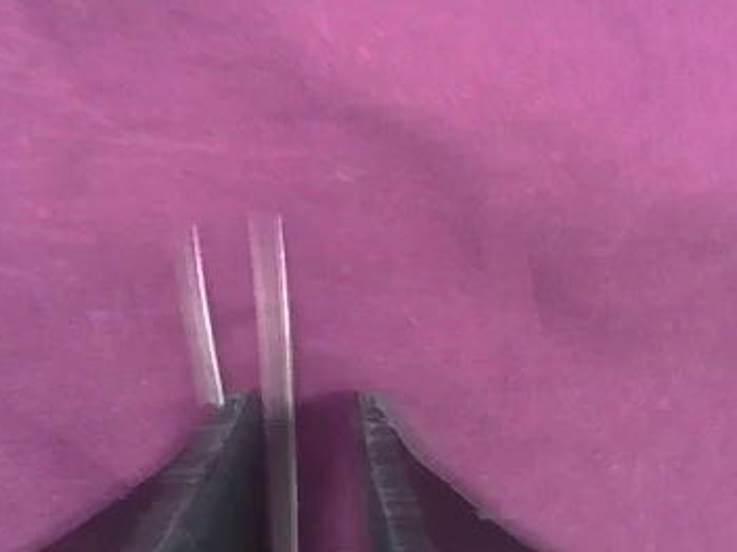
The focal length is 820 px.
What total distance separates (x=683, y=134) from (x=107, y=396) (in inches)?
4.79

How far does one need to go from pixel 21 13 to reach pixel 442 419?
109 mm

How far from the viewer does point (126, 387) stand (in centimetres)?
15.3

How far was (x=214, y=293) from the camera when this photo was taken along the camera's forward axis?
0.502 ft

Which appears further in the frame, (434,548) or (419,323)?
(419,323)

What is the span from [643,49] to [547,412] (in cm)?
7.3

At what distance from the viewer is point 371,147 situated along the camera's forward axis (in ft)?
0.505

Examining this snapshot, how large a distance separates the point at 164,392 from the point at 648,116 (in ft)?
0.351

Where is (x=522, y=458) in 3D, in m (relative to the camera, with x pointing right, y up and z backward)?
(0.030, -0.036, -0.162)

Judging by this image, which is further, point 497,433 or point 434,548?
point 497,433

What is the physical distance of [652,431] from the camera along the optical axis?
165 millimetres

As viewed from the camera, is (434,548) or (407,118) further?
(407,118)

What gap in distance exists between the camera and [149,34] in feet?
0.486

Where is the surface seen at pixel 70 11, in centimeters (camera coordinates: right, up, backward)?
(-5.4, 4.8, -14.6)

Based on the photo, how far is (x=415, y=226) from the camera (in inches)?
6.14

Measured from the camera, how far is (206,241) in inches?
5.99

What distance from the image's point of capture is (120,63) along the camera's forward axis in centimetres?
14.8

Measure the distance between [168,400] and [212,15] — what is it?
72mm

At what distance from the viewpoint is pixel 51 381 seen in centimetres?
15.1

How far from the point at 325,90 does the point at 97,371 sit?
0.068 meters

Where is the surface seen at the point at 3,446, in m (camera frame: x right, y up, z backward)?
(-0.069, -0.032, -0.151)
